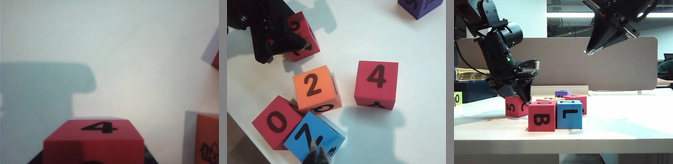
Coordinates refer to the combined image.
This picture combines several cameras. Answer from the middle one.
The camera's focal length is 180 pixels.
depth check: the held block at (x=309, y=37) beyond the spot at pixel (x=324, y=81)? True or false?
true
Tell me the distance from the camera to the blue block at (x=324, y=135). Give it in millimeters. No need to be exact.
209 millimeters
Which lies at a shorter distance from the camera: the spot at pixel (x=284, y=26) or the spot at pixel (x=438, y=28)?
the spot at pixel (x=284, y=26)
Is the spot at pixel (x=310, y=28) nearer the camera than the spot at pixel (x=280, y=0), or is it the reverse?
the spot at pixel (x=280, y=0)
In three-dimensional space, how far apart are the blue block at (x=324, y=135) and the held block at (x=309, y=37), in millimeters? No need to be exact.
152 millimeters
